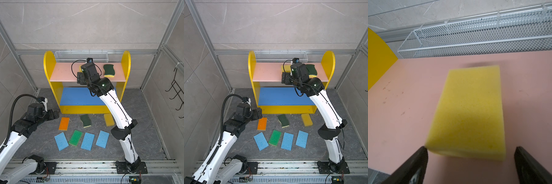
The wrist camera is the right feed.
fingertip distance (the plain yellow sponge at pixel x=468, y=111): 3 cm
